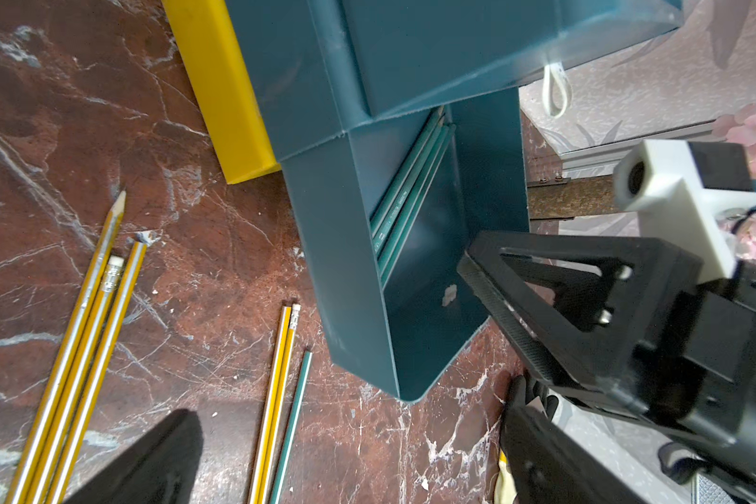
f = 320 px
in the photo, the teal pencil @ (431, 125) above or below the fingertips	Above
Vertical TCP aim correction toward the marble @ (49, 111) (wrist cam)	Up
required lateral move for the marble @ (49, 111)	Left
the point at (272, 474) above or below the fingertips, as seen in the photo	Below
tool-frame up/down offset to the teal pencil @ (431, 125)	Up 52 millimeters
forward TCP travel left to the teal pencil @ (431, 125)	209 millimeters
